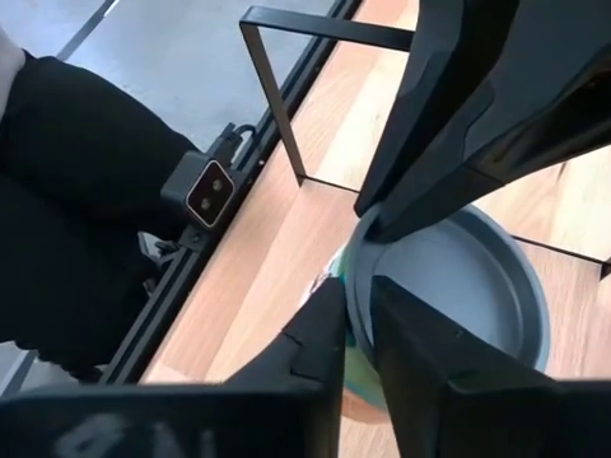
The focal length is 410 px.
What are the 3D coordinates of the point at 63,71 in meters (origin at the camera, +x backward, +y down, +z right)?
(-0.610, -0.229, -0.353)

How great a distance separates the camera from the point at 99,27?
5.830 feet

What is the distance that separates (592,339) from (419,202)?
0.748ft

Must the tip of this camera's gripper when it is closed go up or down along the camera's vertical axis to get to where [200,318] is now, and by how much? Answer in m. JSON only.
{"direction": "down", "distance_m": 0.051}

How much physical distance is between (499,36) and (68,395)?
0.110 metres

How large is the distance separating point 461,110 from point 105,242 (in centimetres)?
60.7

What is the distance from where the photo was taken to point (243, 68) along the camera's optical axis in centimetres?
146.6

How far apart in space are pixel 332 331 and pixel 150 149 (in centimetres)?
58.9

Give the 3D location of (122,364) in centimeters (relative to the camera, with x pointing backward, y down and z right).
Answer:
(-31.2, 10.1, -13.6)

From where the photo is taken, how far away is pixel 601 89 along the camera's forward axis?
90 mm

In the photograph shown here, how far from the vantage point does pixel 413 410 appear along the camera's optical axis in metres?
0.073

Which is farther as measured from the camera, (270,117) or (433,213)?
(270,117)

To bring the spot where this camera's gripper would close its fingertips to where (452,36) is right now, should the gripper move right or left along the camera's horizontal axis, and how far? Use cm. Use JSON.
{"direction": "right", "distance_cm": 2.0}

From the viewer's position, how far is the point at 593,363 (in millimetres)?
249

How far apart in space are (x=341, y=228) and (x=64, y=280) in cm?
45.3

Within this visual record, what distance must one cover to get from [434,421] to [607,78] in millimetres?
82

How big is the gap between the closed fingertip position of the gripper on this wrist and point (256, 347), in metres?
0.159

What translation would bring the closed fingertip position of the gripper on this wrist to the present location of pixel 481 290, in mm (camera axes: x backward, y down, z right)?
(-21, 2, 41)

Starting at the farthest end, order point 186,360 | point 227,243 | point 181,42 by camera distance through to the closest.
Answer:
point 181,42 > point 227,243 > point 186,360

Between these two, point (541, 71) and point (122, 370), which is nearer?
point (541, 71)

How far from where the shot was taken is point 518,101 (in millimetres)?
83

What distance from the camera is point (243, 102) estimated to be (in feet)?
4.567

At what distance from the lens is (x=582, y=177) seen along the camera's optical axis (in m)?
0.303

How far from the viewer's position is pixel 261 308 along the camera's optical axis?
10.33 inches

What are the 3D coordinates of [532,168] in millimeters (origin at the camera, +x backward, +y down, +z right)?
(-104, -16, 59)

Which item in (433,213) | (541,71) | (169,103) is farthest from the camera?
(169,103)

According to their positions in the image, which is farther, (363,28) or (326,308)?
(363,28)
